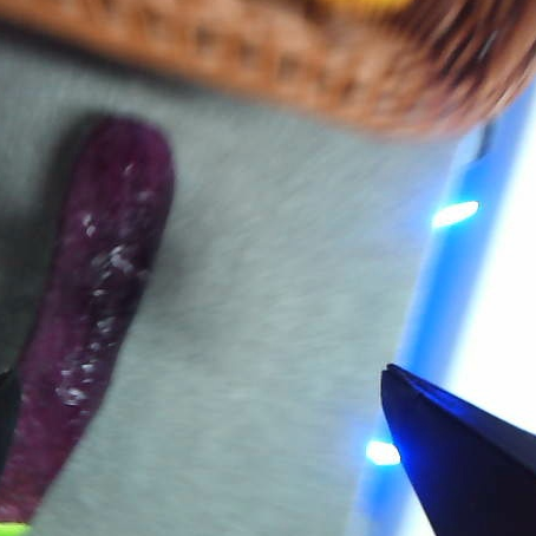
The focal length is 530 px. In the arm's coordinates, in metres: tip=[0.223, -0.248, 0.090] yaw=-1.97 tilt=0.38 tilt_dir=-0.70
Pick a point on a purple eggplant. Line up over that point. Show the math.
Purple eggplant: at (93, 337)
Where the gripper would land: (179, 346)
Gap right in the picture: about -0.030 m
Gap up in the picture: about 0.008 m
Picture right, in the arm's axes = (cos(yaw), sin(yaw)) = (cos(-1.97), sin(-1.97)) = (-0.389, -0.921)
Picture up, in the arm's axes = (-sin(yaw), cos(yaw)) = (0.921, -0.389)
Move = gap right * picture right + gap up * picture up = -0.030 * (-0.389, -0.921) + 0.008 * (0.921, -0.389) = (0.019, 0.025) m
New position = tip + move = (0.223, -0.248) + (0.019, 0.025) = (0.242, -0.223) m
Length of the move = sqrt(0.019^2 + 0.025^2) = 0.031 m
Lined up to begin with (within 0.02 m)? 0.031 >= 0.02, so no
